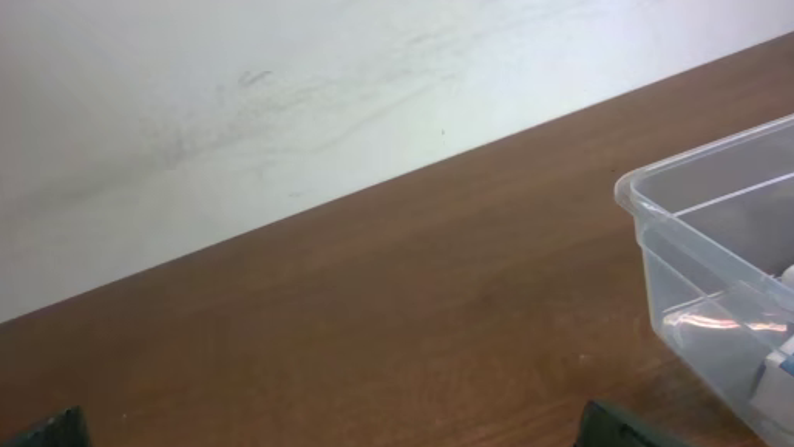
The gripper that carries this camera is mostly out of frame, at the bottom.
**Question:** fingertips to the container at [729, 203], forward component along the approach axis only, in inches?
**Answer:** 7.6 inches along the approach axis.

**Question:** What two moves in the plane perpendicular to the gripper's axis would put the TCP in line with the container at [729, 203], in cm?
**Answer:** Go 22.0 centimeters right and 2.6 centimeters down.

